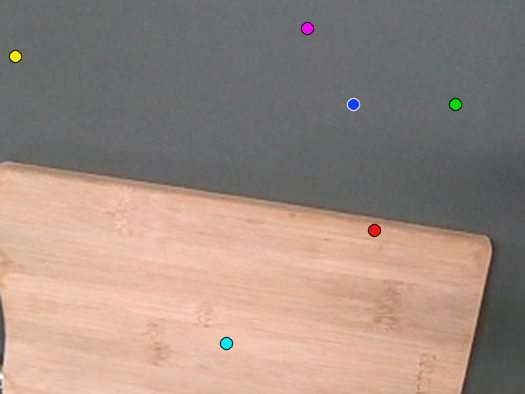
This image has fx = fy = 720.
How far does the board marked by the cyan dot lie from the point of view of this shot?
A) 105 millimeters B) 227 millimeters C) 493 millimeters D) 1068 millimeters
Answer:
C
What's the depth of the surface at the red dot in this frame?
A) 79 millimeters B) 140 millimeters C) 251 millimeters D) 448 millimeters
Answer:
D
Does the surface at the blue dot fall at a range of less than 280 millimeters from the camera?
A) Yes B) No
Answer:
B
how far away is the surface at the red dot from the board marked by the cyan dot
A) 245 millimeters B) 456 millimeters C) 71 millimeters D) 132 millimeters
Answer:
D
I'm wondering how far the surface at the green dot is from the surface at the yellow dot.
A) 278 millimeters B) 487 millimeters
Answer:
A
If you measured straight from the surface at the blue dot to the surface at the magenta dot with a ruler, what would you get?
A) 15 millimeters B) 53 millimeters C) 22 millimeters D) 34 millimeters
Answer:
B
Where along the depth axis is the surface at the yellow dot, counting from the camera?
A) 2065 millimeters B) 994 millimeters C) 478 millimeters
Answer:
C
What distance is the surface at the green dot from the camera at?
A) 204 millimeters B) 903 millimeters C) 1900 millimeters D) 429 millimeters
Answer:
D
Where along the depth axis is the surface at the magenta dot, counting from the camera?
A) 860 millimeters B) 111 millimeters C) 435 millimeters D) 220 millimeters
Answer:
C
